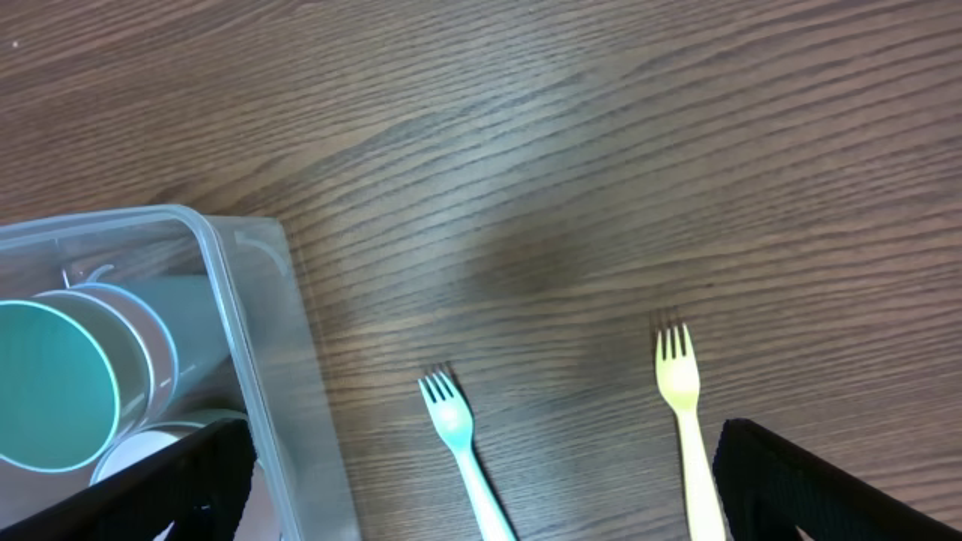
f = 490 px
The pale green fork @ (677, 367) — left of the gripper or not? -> nope
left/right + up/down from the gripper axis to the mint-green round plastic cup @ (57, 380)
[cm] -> 18.3 cm to the left; 6.1 cm down
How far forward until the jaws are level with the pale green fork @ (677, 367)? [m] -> 0.178 m
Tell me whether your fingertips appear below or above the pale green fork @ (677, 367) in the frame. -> below
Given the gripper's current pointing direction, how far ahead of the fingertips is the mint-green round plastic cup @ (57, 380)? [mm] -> 98 mm
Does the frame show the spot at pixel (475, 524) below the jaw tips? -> yep
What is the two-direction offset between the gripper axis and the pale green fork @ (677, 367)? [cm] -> 12.3 cm to the right; 11.0 cm down
